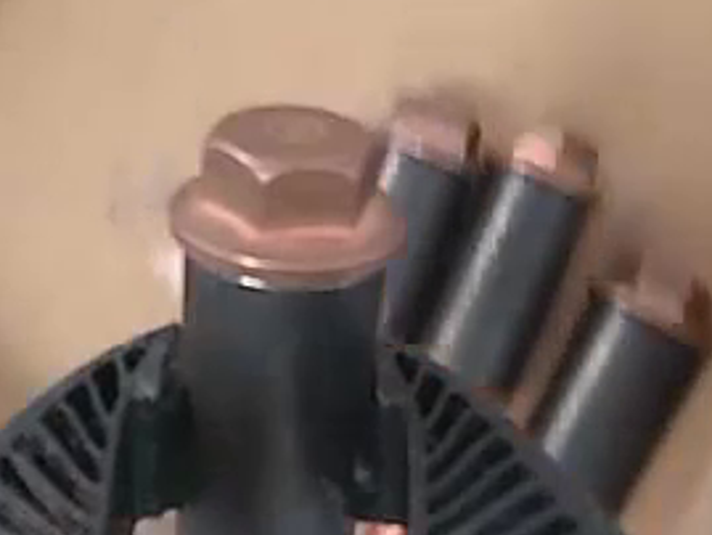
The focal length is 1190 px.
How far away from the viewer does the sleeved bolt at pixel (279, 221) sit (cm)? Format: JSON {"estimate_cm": 10.6}
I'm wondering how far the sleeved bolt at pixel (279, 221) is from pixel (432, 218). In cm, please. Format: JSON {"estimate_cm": 10.1}
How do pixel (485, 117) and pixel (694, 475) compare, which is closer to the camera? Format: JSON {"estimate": "pixel (694, 475)"}
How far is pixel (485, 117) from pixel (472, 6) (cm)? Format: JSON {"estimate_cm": 2.3}
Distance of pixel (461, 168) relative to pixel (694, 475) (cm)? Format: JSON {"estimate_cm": 6.2}
